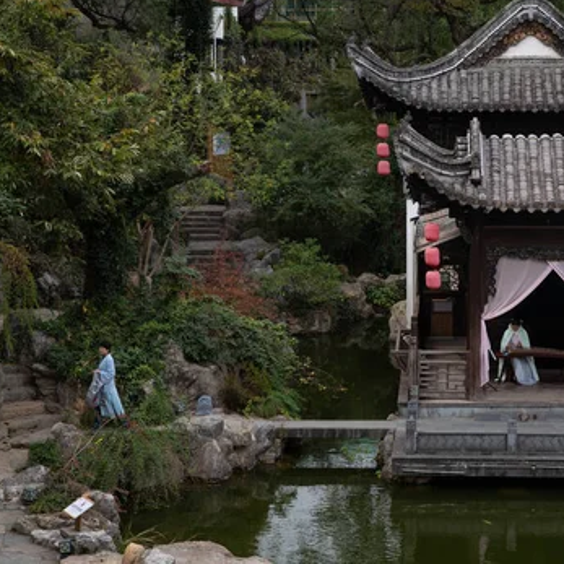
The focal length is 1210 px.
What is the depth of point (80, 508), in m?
11.727
